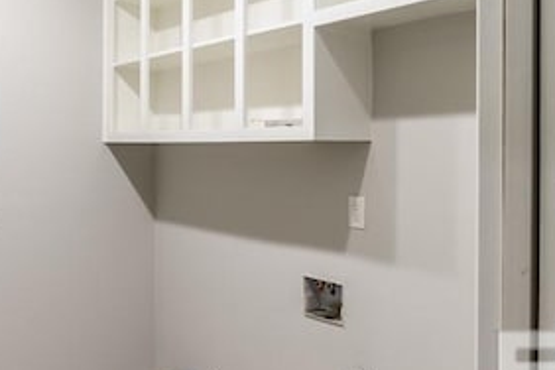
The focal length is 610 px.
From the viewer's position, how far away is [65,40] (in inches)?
118

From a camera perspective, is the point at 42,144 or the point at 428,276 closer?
the point at 428,276

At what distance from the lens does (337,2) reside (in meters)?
2.10

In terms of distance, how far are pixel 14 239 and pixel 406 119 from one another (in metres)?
1.91

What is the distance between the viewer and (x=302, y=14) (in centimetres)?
215

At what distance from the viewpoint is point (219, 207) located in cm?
297

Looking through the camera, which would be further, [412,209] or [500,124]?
[412,209]

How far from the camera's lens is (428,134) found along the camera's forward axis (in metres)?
2.07

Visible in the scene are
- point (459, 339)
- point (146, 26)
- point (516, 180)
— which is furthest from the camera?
point (146, 26)

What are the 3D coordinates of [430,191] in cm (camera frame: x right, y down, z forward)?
(50, 2, 207)

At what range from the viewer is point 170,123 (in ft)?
10.4

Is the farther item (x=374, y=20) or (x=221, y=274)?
(x=221, y=274)

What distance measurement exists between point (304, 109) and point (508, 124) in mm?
1279

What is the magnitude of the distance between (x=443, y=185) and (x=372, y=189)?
0.30 m

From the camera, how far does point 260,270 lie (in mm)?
2753

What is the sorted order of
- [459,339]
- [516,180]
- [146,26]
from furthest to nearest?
[146,26], [459,339], [516,180]

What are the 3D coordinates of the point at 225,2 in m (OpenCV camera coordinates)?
(-0.25, -0.86, 2.84)

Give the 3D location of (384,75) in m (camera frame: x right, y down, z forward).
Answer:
(0.38, -0.39, 2.20)

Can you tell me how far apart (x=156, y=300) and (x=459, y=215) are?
199 cm

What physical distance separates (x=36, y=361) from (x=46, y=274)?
1.39ft

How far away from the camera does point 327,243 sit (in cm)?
243

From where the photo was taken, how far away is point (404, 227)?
2.15 m

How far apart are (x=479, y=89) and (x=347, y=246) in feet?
4.84
